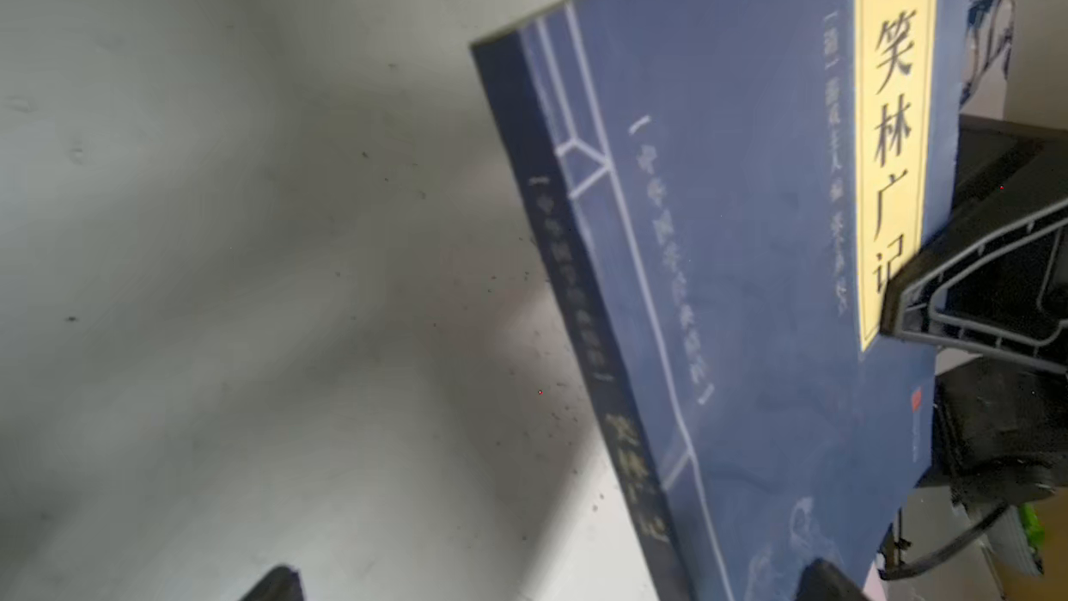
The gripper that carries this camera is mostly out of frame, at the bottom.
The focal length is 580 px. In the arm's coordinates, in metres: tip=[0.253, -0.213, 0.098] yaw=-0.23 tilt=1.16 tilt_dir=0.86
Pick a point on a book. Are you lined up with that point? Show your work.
Book: at (725, 252)
Where the gripper would land, going straight down: (289, 590)
Error right in the image ≈ 0.007 m
Error up in the image ≈ 0.047 m
Image right, in the arm's axes = (cos(yaw), sin(yaw)) = (cos(-0.23), sin(-0.23)) = (0.974, -0.228)
Image up, in the arm's axes = (-sin(yaw), cos(yaw)) = (0.228, 0.974)
Move = error right × image right + error up × image up = 0.007 × (0.974, -0.228) + 0.047 × (0.228, 0.974) = (0.018, 0.044) m
Goal = tip + move = (0.253, -0.213) + (0.018, 0.044) = (0.271, -0.169) m
Distance to move = √(0.018² + 0.044²) = 0.048 m
Lined up (within 0.02 m)? 0.048 ≥ 0.02, so no
